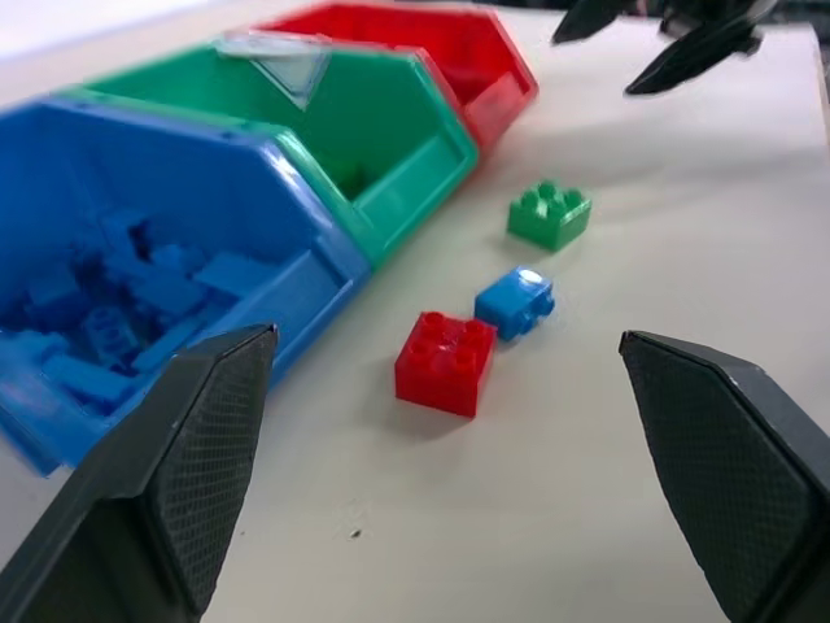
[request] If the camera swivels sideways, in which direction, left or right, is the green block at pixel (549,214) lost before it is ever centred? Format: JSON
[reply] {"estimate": "left"}
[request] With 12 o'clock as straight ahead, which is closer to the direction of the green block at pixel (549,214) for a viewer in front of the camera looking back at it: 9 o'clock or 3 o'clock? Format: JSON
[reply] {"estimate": "9 o'clock"}
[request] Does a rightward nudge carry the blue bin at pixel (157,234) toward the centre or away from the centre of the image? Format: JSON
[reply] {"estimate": "toward the centre"}
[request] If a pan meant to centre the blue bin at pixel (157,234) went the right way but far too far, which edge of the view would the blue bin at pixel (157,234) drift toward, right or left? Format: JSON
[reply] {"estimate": "right"}
